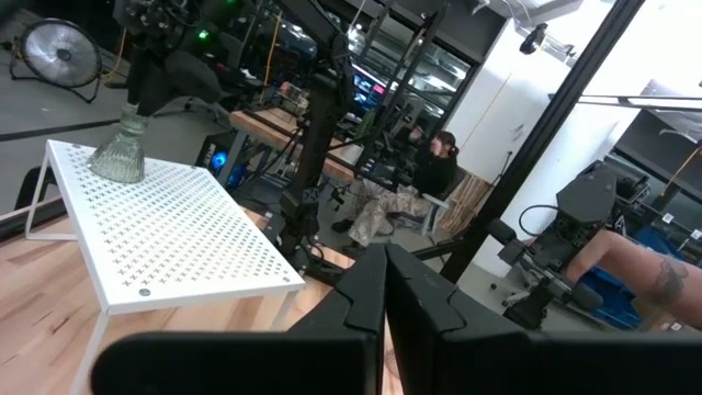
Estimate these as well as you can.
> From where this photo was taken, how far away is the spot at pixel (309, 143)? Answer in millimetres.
706 millimetres
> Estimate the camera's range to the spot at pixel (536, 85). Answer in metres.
3.831 metres
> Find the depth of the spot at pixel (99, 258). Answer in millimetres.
345 millimetres
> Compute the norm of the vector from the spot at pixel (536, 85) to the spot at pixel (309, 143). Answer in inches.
154.4 inches
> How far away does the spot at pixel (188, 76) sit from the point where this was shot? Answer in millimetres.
429 millimetres
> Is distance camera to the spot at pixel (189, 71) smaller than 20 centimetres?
no
